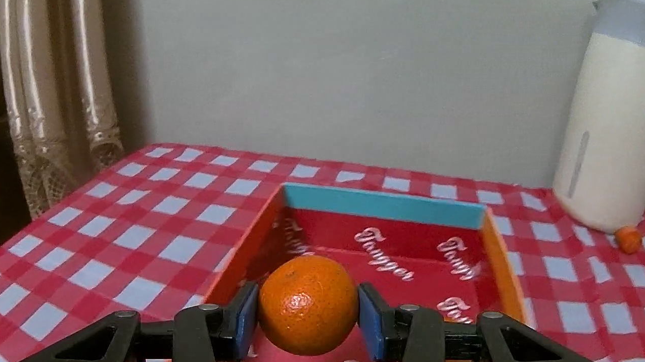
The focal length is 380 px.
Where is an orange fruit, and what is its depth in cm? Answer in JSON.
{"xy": [307, 301], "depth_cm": 12.8}
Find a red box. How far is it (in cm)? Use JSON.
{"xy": [439, 255], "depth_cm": 30.0}
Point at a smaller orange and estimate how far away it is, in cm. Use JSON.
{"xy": [627, 237], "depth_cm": 28.9}
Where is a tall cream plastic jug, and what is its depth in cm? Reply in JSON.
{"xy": [605, 177], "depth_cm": 31.0}
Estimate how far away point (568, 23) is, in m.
0.359
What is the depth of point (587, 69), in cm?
30.7
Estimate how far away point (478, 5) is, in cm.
39.2
